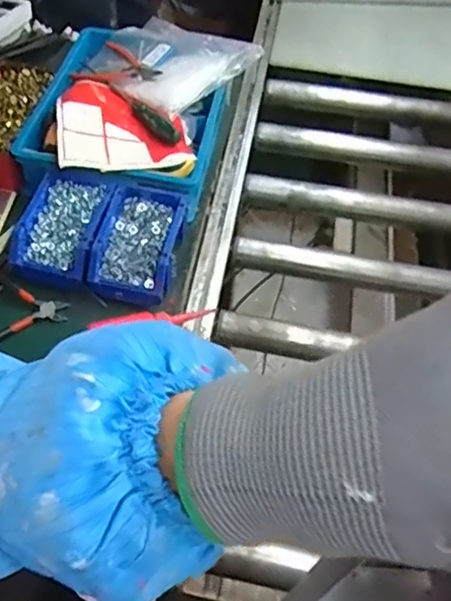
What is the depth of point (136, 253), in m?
0.79
